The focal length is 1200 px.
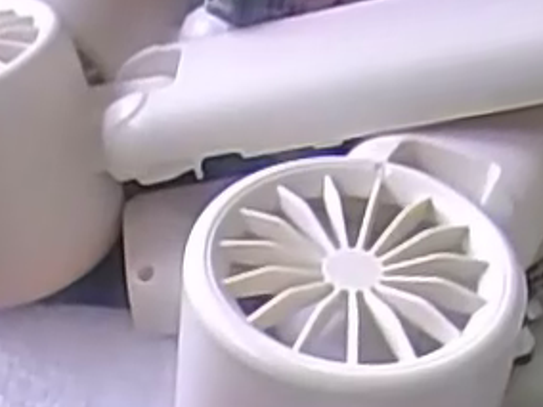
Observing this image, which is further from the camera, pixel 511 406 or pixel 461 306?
pixel 511 406

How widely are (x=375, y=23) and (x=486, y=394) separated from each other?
0.106 metres

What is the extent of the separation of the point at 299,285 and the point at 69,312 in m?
0.091

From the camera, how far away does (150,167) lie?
0.254 metres

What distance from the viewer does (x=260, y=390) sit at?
181 mm

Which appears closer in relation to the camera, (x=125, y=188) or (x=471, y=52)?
(x=471, y=52)

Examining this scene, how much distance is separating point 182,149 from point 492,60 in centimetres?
6.5

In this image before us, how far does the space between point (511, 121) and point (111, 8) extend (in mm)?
178

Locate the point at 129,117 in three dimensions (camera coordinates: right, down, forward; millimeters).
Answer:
(-30, -18, 256)

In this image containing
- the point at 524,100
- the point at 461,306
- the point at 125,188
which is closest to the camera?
the point at 461,306

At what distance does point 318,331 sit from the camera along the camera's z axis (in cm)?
19.2

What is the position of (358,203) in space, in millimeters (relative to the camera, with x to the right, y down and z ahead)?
(15, 0, 214)

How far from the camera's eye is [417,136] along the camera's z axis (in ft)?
0.802

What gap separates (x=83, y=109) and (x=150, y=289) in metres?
0.042

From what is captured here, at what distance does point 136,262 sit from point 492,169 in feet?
0.256

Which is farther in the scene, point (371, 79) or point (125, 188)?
point (125, 188)

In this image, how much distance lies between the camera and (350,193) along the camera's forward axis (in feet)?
0.698

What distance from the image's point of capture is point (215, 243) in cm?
19.8

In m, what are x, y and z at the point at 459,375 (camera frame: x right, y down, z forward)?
(0.028, 0.025, 0.179)

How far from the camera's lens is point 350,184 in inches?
8.33

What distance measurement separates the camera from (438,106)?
244 mm

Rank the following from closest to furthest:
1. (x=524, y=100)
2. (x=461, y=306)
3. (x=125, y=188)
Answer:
(x=461, y=306) < (x=524, y=100) < (x=125, y=188)

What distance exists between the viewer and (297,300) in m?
0.190
